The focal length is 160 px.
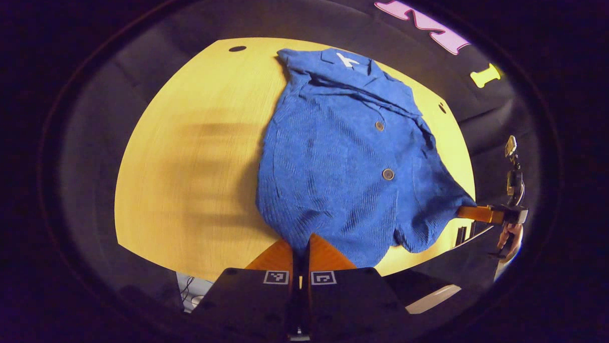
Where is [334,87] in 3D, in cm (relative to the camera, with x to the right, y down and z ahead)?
(6.0, -19.2, 27.5)

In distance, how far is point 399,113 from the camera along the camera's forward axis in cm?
30.7

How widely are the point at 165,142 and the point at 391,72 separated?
0.657m

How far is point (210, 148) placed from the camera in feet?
0.729

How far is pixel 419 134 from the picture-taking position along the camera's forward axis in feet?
1.015

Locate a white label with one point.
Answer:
(348, 61)

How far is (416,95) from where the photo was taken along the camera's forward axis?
14.92 inches

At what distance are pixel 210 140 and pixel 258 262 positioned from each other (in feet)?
0.735

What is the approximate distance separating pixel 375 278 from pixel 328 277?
0.085 feet

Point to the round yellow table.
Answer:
(180, 160)

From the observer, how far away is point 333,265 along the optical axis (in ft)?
0.274

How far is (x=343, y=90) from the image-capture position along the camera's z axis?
0.277 metres

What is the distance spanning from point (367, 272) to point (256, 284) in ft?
0.196

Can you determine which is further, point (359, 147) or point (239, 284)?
point (359, 147)

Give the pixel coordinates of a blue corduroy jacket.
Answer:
[341,160]

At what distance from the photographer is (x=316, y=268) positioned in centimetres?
8.1

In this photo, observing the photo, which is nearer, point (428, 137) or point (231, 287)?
point (231, 287)

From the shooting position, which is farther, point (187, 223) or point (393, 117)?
point (393, 117)

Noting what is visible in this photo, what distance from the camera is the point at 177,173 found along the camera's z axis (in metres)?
0.204

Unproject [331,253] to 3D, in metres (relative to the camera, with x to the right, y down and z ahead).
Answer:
(0.019, 0.065, 0.098)
